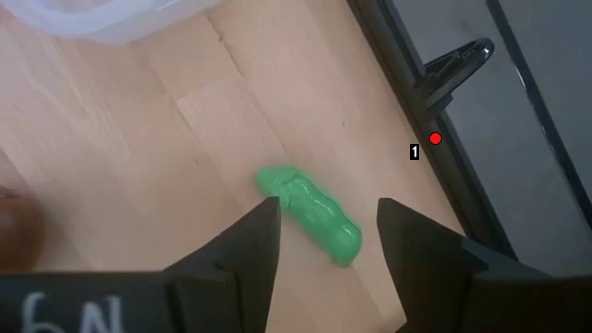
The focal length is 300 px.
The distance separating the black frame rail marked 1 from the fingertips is 16 cm.
